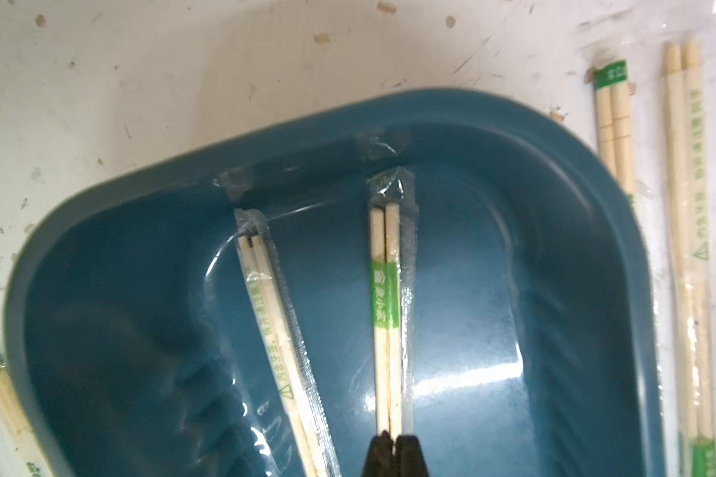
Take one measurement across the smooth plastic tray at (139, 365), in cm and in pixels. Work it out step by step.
Physical size ~ 16.0 cm
Edge pixels: (4, 327), (652, 327)
Size in pixels = 652 - 4 = 648 px
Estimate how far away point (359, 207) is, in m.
0.135
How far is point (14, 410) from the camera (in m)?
0.174
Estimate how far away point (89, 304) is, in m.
0.100
